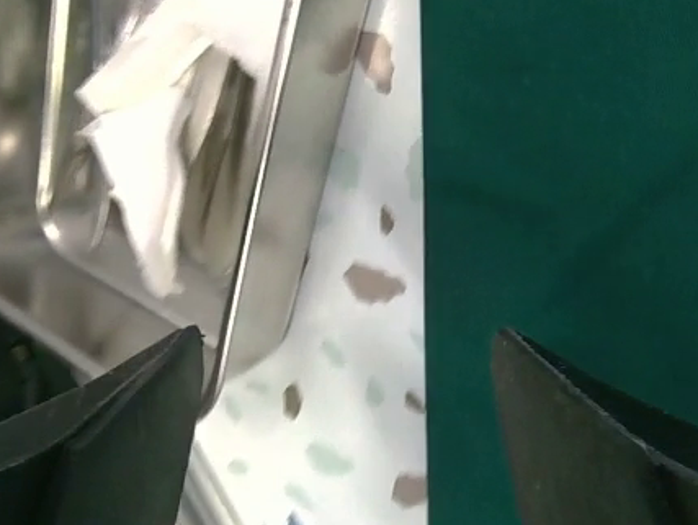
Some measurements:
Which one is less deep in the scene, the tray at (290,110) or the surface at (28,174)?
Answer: The tray at (290,110).
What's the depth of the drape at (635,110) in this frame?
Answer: 0.163 m.
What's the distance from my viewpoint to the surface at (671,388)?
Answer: 0.172 m.
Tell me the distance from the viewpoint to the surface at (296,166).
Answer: 0.193 m.
